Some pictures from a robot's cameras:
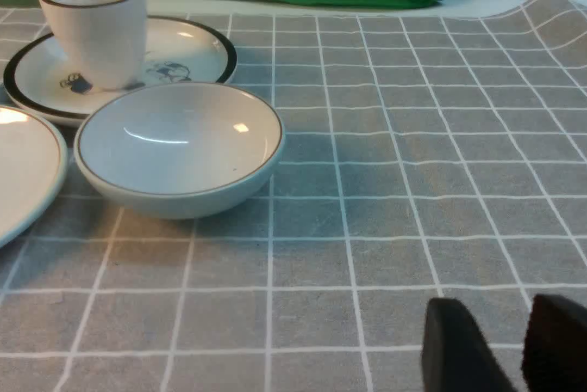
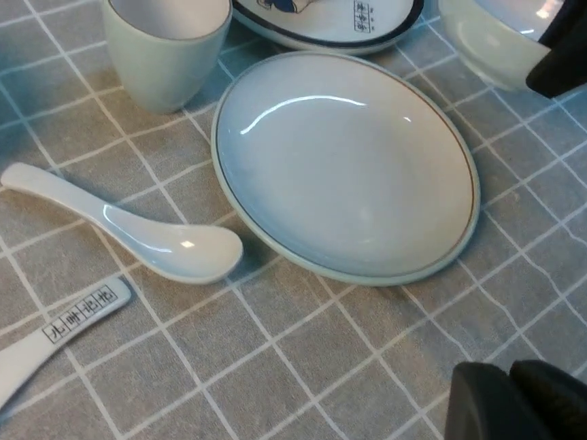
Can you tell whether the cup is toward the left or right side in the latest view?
Left
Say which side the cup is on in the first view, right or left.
Left
